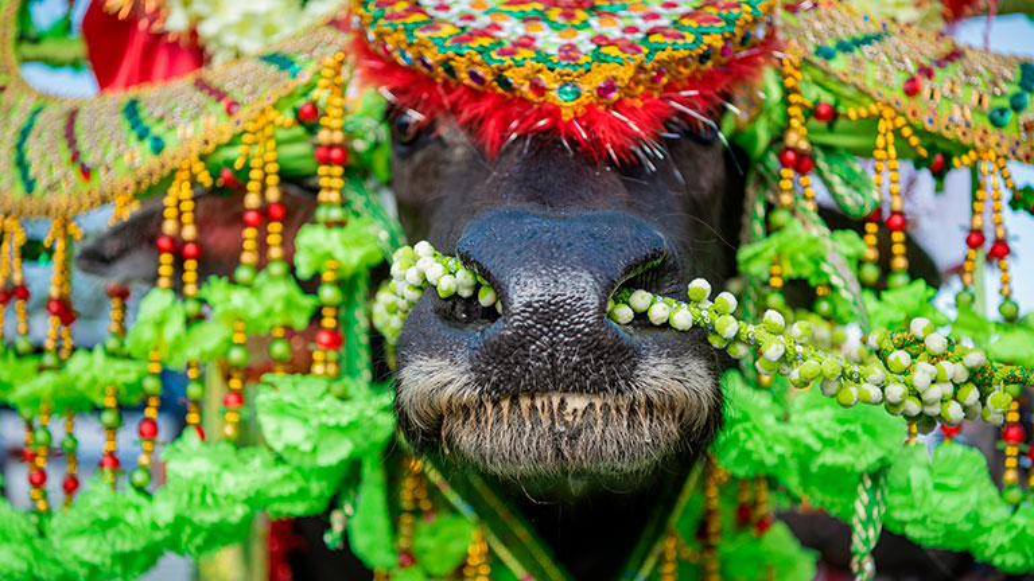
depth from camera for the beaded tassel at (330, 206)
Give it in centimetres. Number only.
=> 114.4
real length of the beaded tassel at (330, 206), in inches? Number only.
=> 9.4
